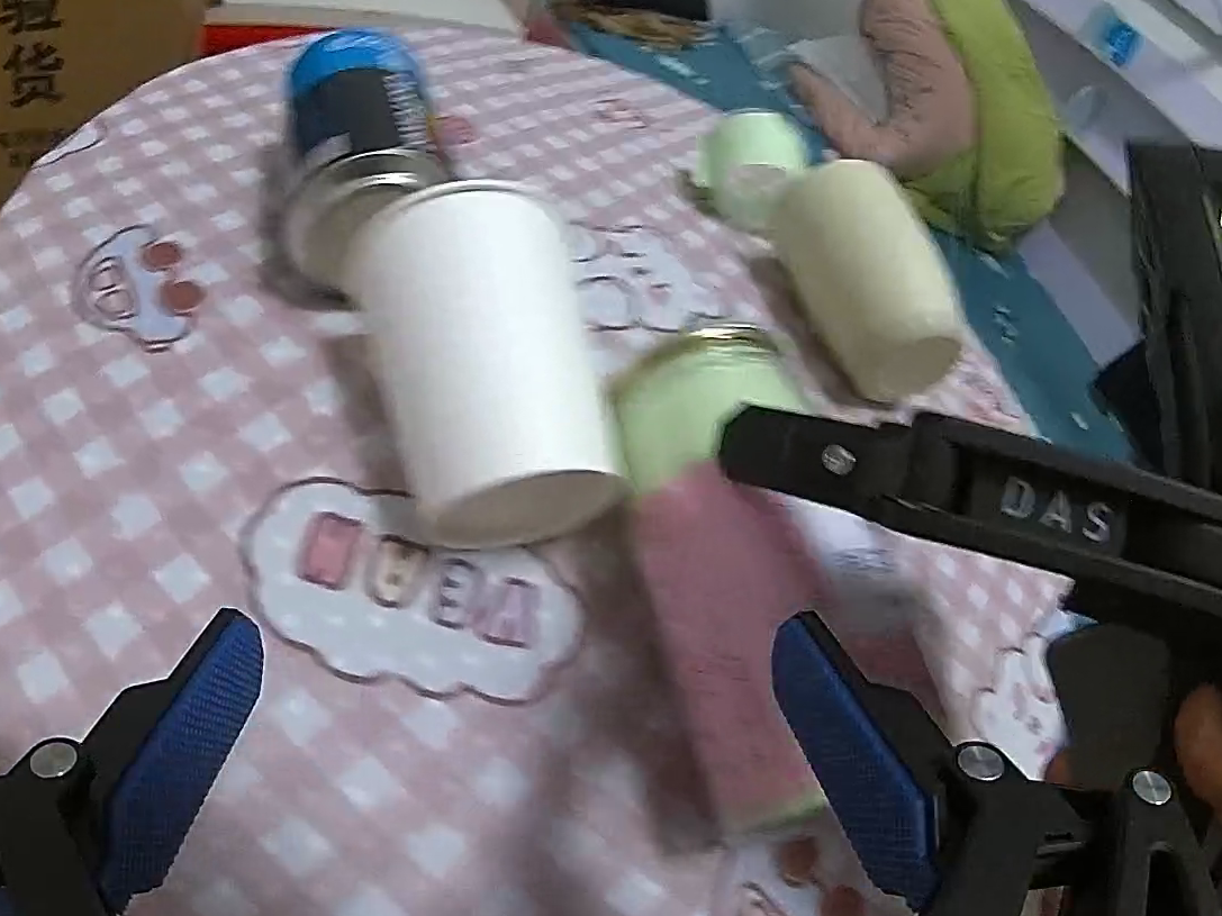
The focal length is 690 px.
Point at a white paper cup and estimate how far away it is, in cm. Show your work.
Pixel: (462, 289)
Edge pixels: (437, 187), (525, 542)
Apparent size = √((525 - 437)² + (542 - 187)²) = 366 px
Physical size ≈ 10.6 cm
Distance from the camera = focal length × physical size / apparent size = 690 × 10.6 / 366 = 20.0 cm
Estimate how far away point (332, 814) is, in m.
0.141
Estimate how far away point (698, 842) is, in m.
0.160
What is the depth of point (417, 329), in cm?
18.4
